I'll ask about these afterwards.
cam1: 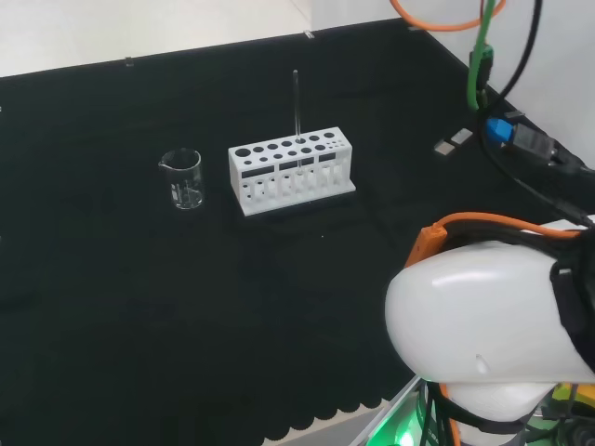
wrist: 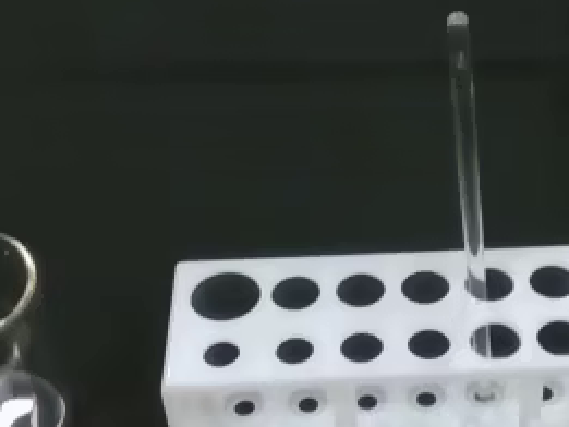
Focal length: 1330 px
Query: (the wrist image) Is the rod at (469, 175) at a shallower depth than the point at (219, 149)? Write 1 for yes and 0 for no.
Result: 1
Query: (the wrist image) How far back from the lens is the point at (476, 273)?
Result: Close to 566 millimetres.
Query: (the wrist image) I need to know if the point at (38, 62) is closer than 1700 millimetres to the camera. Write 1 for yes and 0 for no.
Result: 1
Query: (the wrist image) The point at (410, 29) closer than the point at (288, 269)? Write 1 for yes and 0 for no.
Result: 0
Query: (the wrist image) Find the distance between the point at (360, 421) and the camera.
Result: About 582 millimetres from the camera.
